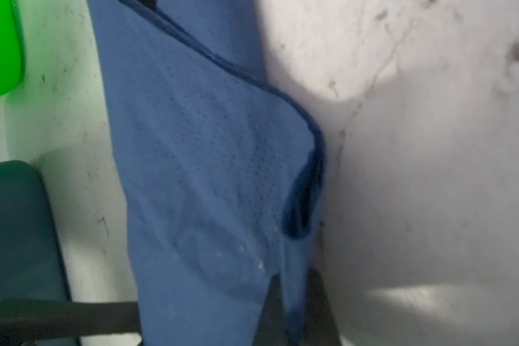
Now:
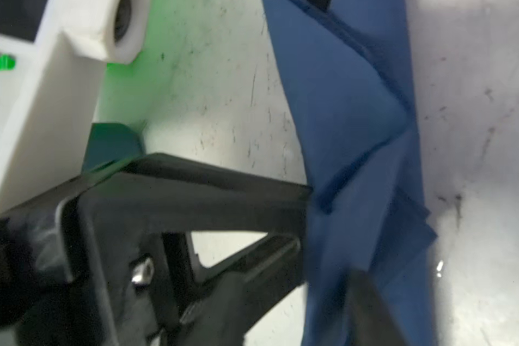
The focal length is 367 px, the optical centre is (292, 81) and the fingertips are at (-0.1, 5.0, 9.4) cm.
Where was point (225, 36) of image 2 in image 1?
[88, 48]
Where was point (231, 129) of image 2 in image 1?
[110, 157]
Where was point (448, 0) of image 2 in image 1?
out of view
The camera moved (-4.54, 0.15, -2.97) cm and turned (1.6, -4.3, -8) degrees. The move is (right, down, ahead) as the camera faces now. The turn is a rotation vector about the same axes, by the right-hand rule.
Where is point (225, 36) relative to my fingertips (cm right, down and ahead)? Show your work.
Same point in image 1: (88, 48)
Lens distortion: small
With the camera's turn undone = (88, 48) rotated by (-1.6, 4.3, 8) degrees = (129, 34)
Disparity in x = 129 - 225 = -96 px
Pixels from centre = 129 - 292 = -163 px
Depth = (focal length · move right - pixels from centre · move ahead) / disparity = (367 · (-4.54) - (-163) · (-2.97)) / (-96) = (-1666.18 - 484.11) / (-96) = -2150.29 / (-96) = 22.4 cm
Right of the camera ≈ -4.1 cm
Down from the camera ≈ -2.5 cm
Offset = (right, down, depth) - fingertips = (-4.1, -2.5, 22.4) - (-0.1, 5.0, 9.4) = (-4.0, -7.5, 13.0) cm
Between the fingers? no
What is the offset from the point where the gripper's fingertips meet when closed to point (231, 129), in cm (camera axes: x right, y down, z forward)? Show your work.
Same point in image 1: (110, 157)
Lens distortion: small
With the camera's turn undone = (110, 157) rotated by (-1.6, 4.3, 8) degrees = (133, 141)
Disparity in x = 133 - 231 = -98 px
Pixels from centre = 133 - 292 = -159 px
Depth = (focal length · move right - pixels from centre · move ahead) / disparity = (367 · (-4.54) - (-159) · (-2.97)) / (-98) = (-1666.18 - 472.23) / (-98) = -2138.41 / (-98) = 21.8 cm
Right of the camera ≈ -3.6 cm
Down from the camera ≈ 2.7 cm
Offset = (right, down, depth) - fingertips = (-3.6, 2.7, 21.8) - (-0.1, 5.0, 9.4) = (-3.5, -2.3, 12.4) cm
Between the fingers? no
